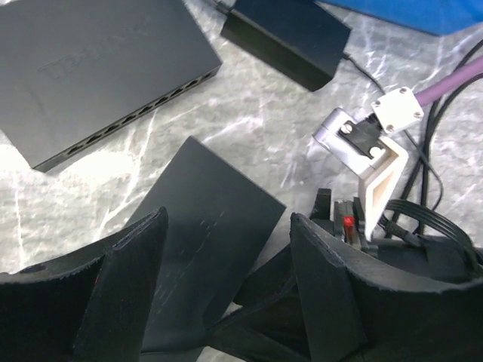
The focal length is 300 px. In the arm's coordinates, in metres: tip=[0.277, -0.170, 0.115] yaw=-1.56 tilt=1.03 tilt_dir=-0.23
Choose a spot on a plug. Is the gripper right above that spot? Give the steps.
Plug: pixel (294, 35)
Going straight down, the gripper lands at: (195, 216)
Offset right in the image ≈ 0.077 m
Offset up in the image ≈ 0.153 m
Image right, in the arm's axes = (cos(yaw), sin(yaw)) = (cos(-1.56), sin(-1.56)) = (0.011, -1.000)
Image up, in the arm's axes = (-sin(yaw), cos(yaw)) = (1.000, 0.011)
Move = offset right × image right + offset up × image up = 0.077 × (0.011, -1.000) + 0.153 × (1.000, 0.011) = (0.154, -0.075) m
Goal = tip + move = (0.277, -0.170) + (0.154, -0.075) = (0.431, -0.245) m
Length of the move = √(0.154² + (-0.075)²) = 0.171 m
Lined up (within 0.02 m)? 0.171 ≥ 0.02, so no
